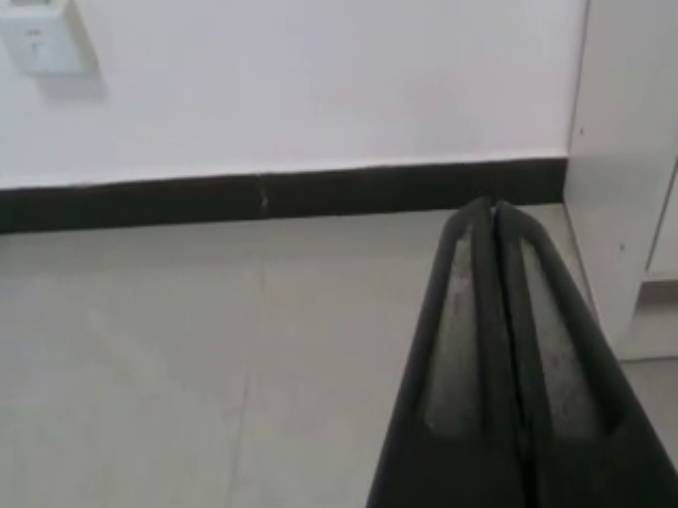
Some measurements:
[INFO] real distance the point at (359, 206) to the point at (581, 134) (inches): 9.6
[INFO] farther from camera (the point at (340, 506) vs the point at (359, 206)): point at (359, 206)
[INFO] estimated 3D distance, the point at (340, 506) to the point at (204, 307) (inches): 9.7
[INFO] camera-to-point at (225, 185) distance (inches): 28.9
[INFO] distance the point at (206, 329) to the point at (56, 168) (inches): 9.0
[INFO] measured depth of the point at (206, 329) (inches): 26.8
